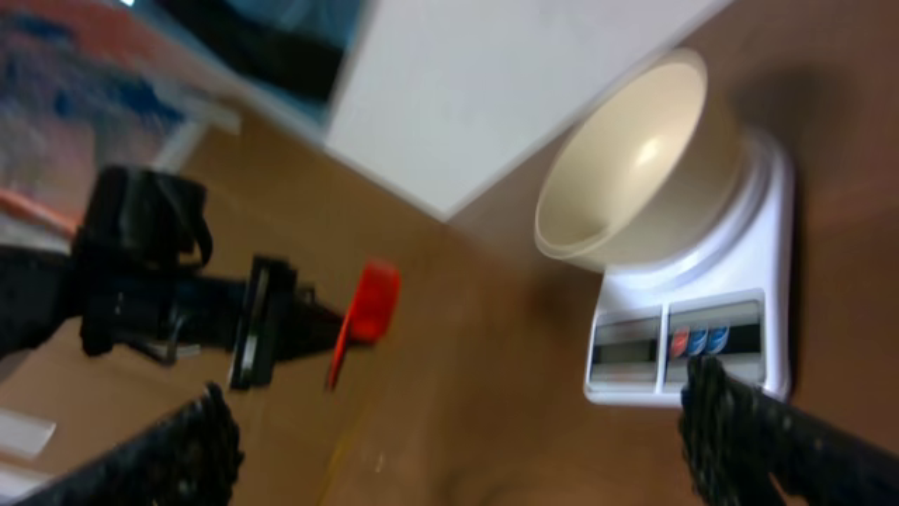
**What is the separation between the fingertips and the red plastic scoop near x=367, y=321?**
26.2 centimetres.

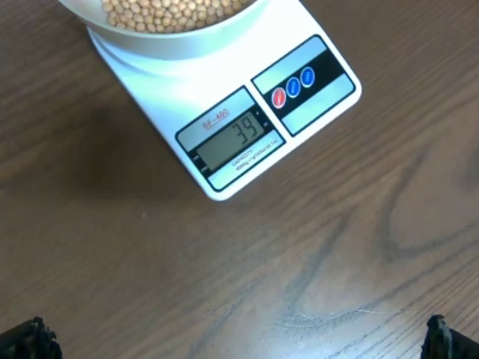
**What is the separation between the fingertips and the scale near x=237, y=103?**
23.4 centimetres.

